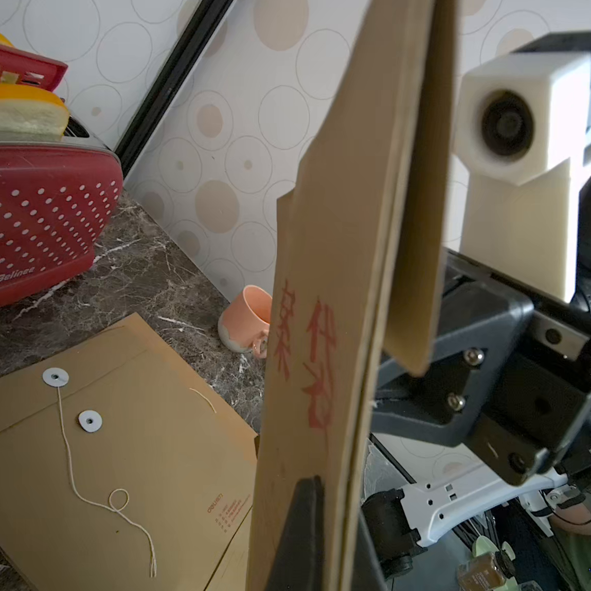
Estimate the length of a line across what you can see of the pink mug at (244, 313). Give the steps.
Physical span ~ 11.6 cm
Edge pixels: (240, 352), (248, 285)
Apparent span = sqrt((248 - 240)**2 + (352 - 285)**2) = 67 px
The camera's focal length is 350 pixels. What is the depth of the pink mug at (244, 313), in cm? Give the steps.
Depth = focal length * physical span / apparent span = 350 * 11.6 / 67 = 60.6 cm
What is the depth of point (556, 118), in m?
0.101
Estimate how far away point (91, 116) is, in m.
0.627
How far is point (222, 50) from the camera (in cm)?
66.5
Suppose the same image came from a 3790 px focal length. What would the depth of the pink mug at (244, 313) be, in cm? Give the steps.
Depth = focal length * physical span / apparent span = 3790 * 11.6 / 67 = 656.2 cm
